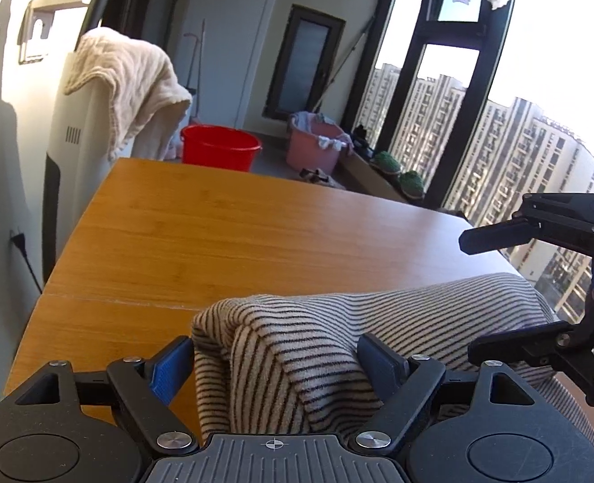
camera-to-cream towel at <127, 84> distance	1.2 ft
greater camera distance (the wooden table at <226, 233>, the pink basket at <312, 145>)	the pink basket
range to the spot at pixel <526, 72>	3.5 ft
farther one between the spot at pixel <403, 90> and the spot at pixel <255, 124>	the spot at pixel <255, 124>
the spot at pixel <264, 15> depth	6.8 ft
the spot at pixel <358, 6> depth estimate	7.1 ft
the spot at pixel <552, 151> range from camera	3.3 ft
